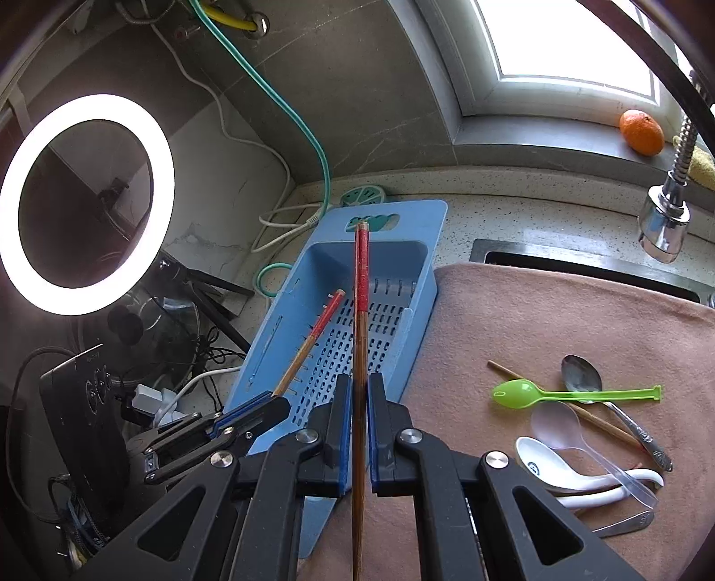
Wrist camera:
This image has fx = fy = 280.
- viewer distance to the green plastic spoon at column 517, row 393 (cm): 18.9
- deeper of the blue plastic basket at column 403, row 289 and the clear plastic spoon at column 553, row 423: blue plastic basket
